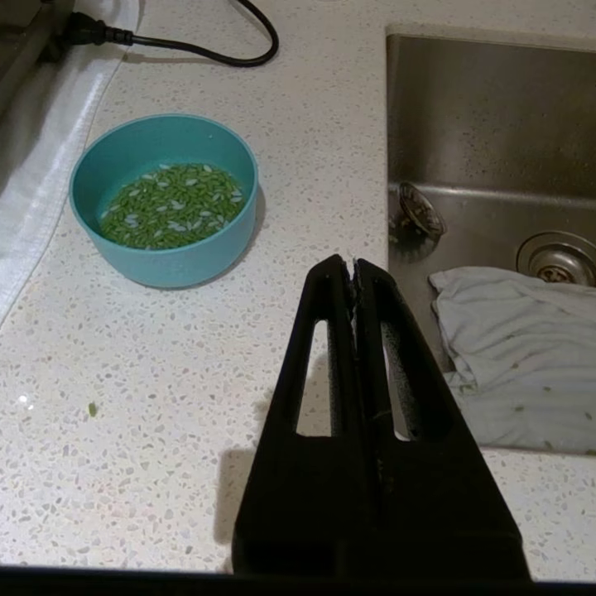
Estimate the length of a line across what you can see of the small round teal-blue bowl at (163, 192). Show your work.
Physical size ~ 11.4 cm
Edges: (163, 114), (163, 287)
Apparent size = 287 - 114 = 173 px
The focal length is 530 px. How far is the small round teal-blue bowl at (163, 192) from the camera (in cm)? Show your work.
Depth = focal length * physical size / apparent size = 530 * 11.4 / 173 = 34.9 cm
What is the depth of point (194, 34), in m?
0.464
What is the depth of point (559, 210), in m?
0.651
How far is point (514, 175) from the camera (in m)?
0.628
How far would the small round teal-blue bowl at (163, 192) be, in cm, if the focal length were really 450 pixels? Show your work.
Depth = focal length * physical size / apparent size = 450 * 11.4 / 173 = 29.7 cm
